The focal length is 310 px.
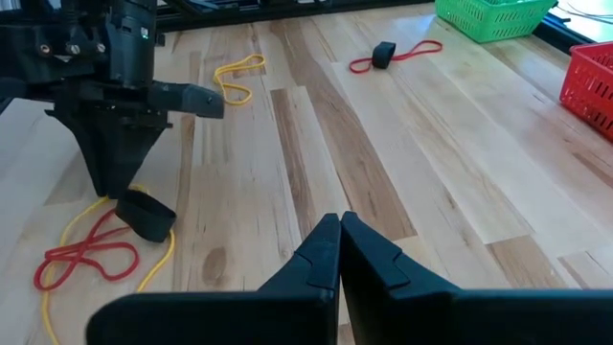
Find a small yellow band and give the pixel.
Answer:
[222, 72]

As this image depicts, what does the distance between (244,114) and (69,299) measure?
22.4 cm

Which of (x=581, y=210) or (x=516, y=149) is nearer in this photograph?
(x=581, y=210)

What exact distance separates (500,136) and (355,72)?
18.7 cm

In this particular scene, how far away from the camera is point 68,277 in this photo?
0.221m

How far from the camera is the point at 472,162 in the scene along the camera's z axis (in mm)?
288

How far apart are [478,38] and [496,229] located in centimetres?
32.9

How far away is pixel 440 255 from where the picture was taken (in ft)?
0.737

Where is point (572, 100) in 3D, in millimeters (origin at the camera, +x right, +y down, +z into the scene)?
(276, -77, 328)

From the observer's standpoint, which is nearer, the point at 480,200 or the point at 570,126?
the point at 480,200

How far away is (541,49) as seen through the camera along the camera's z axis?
17.00 inches

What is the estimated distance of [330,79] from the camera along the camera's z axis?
0.395 m

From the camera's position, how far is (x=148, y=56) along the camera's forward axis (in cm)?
22.2

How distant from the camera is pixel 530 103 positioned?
0.348m

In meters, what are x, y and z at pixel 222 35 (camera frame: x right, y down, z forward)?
(-0.145, -0.219, 0.497)

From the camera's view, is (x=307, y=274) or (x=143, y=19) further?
(x=143, y=19)

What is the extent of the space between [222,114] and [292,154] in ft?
0.255

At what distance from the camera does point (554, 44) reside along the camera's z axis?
1.424 feet
